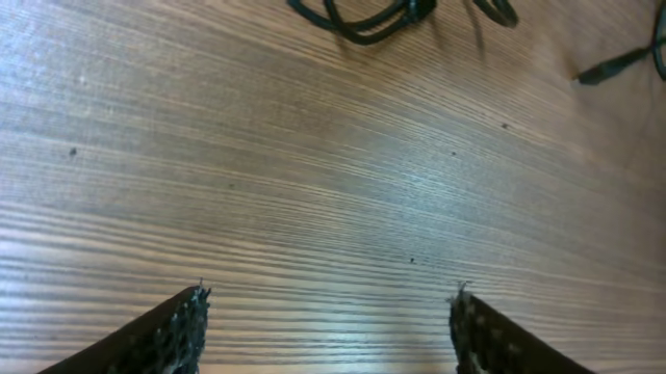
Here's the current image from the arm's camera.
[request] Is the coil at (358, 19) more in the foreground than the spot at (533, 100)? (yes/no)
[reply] Yes.
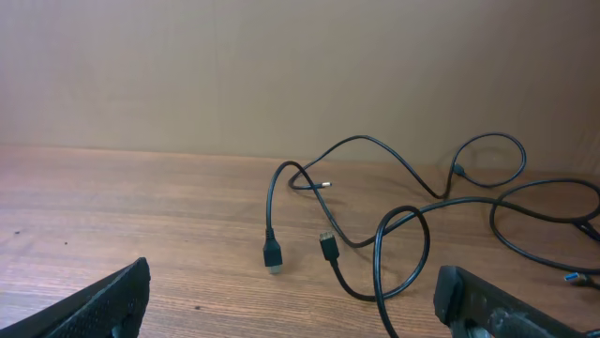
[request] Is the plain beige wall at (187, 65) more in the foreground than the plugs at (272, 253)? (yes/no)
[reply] No.
